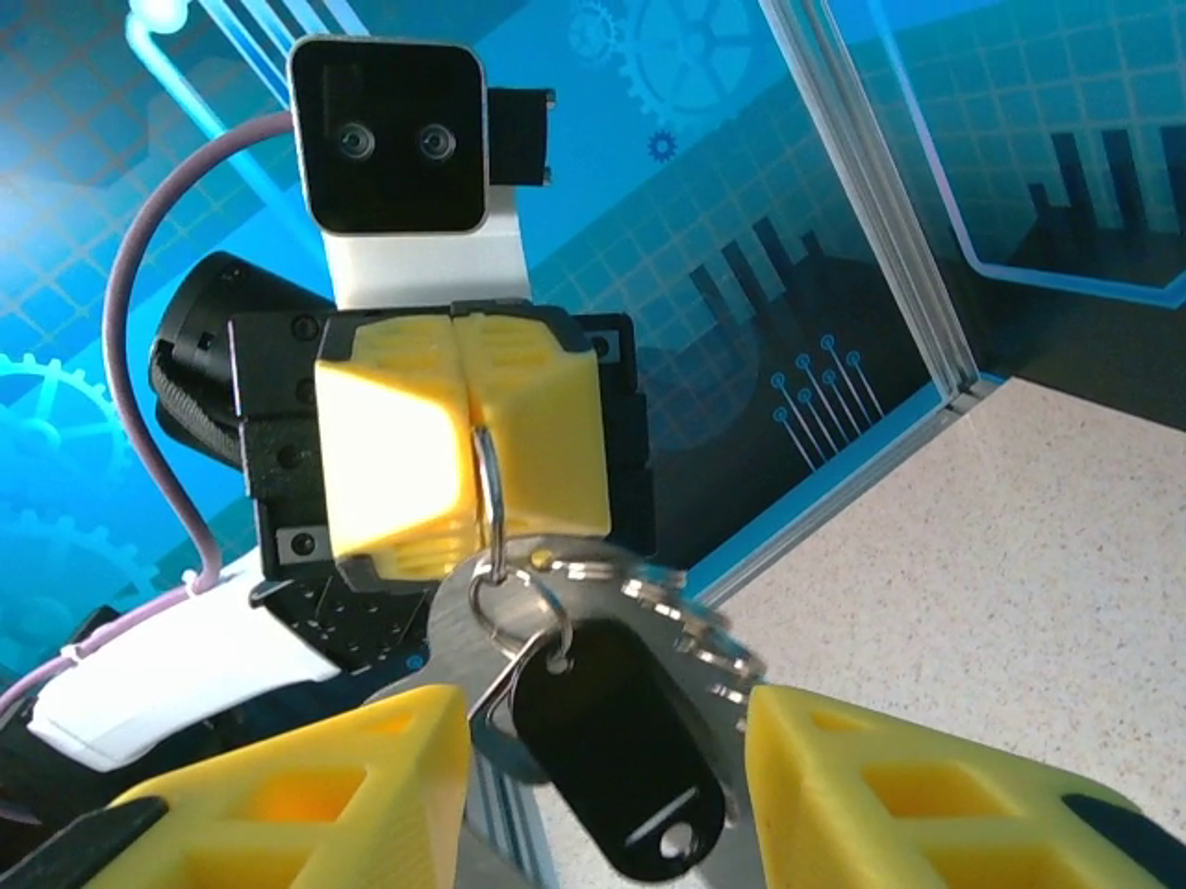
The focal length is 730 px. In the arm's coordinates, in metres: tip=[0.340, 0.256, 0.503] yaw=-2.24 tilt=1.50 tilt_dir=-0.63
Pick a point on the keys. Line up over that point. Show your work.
Keys: pixel (623, 760)
Where the gripper would land: (707, 829)
Gap right in the image ≈ -0.007 m
Gap up in the image ≈ 0.007 m
Image right, in the arm's axes = (cos(yaw), sin(yaw)) = (cos(-2.24), sin(-2.24)) = (-0.620, -0.784)
Image up, in the arm's axes = (-sin(yaw), cos(yaw)) = (0.784, -0.620)
Move = gap right × image right + gap up × image up = -0.007 × (-0.620, -0.784) + 0.007 × (0.784, -0.620) = (0.010, 0.001) m
Goal = tip + move = (0.340, 0.256) + (0.010, 0.001) = (0.350, 0.257) m
Length of the move = √(0.010² + 0.001²) = 0.010 m
Already lined up (within 0.02 m)? 0.010 < 0.02, so yes
